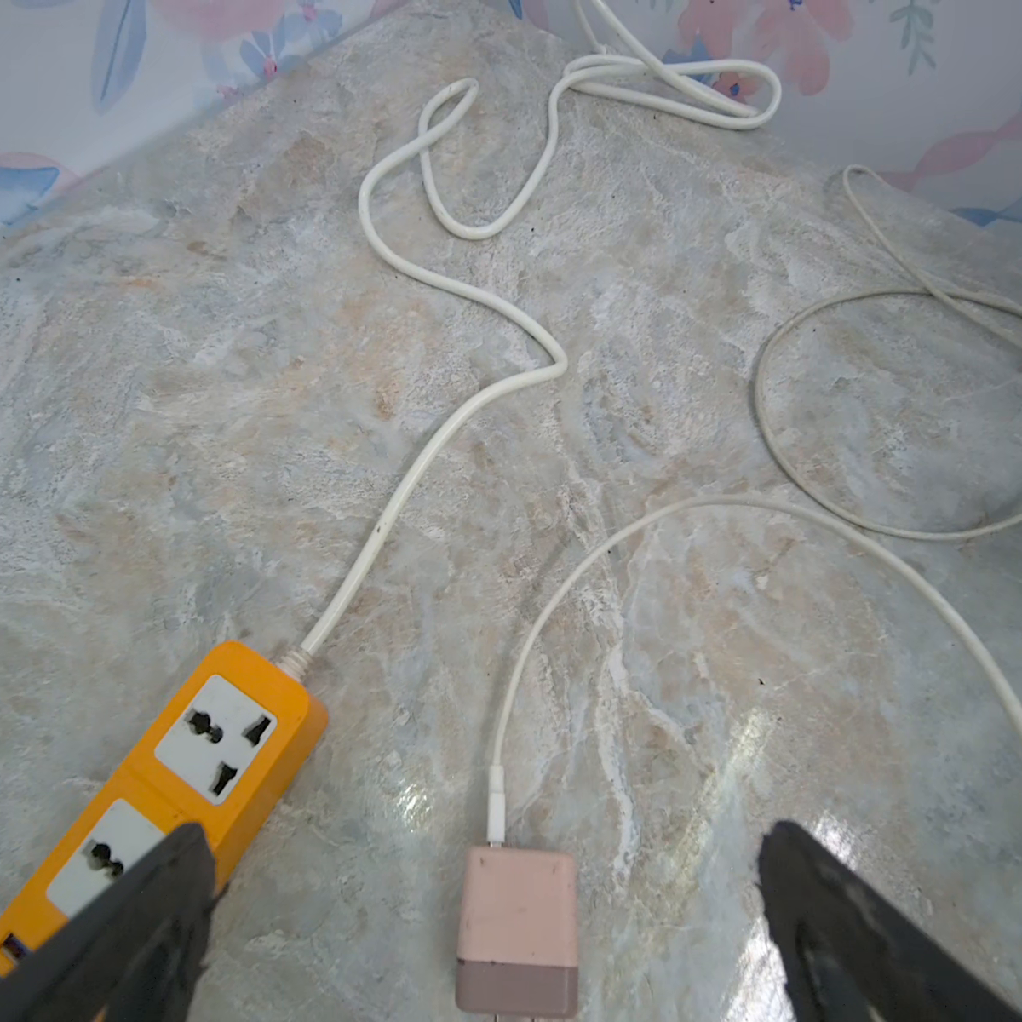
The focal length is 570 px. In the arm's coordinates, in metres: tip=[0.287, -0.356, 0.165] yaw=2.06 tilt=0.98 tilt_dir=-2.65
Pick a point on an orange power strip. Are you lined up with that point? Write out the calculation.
Orange power strip: pixel (213, 769)
Spot straight below the gripper: (489, 856)
Gap right in the picture ~ -0.104 m
Gap up in the picture ~ 0.027 m
Picture right, in the arm's axes = (cos(yaw), sin(yaw)) = (cos(2.06), sin(2.06)) = (-0.470, 0.883)
Picture up, in the arm's axes = (-sin(yaw), cos(yaw)) = (-0.883, -0.470)
Move = gap right * picture right + gap up * picture up = -0.104 * (-0.470, 0.883) + 0.027 * (-0.883, -0.470) = (0.025, -0.105) m
New position = tip + move = (0.287, -0.356) + (0.025, -0.105) = (0.312, -0.461) m
Distance to move = sqrt(0.025**2 + (-0.105)**2) = 0.108 m
Lined up (within 0.02 m)? 0.108 >= 0.02, so no
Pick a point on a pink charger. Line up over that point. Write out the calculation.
Pink charger: pixel (516, 920)
Spot straight below the gripper: (489, 856)
Gap right in the picture ~ 0.010 m
Gap up in the picture ~ -0.018 m
Picture right, in the arm's axes = (cos(yaw), sin(yaw)) = (cos(2.06), sin(2.06)) = (-0.470, 0.883)
Picture up, in the arm's axes = (-sin(yaw), cos(yaw)) = (-0.883, -0.470)
Move = gap right * picture right + gap up * picture up = 0.010 * (-0.470, 0.883) + (-0.018) * (-0.883, -0.470) = (0.011, 0.017) m
New position = tip + move = (0.287, -0.356) + (0.011, 0.017) = (0.298, -0.339) m
Distance to move = sqrt(0.011**2 + 0.017**2) = 0.02025 m
Lined up already (within 0.02 m)? 0.02025 >= 0.02, so no
